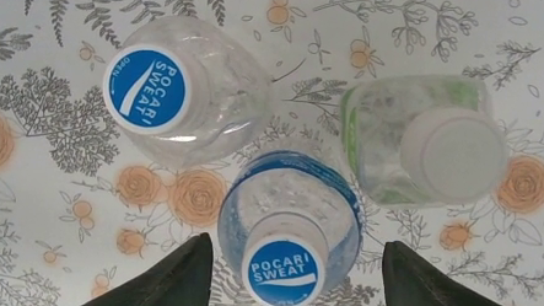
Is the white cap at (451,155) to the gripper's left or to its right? My answer: right.
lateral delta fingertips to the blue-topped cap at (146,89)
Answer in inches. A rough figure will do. For the blue-topped cap at (146,89): 2 in left.
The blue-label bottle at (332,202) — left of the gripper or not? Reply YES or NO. NO.
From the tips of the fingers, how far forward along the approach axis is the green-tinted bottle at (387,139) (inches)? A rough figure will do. That'd be 2 in.
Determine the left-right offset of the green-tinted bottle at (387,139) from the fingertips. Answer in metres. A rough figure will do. About 0.04 m right.
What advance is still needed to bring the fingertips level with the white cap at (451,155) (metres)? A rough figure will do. Roughly 0.03 m.
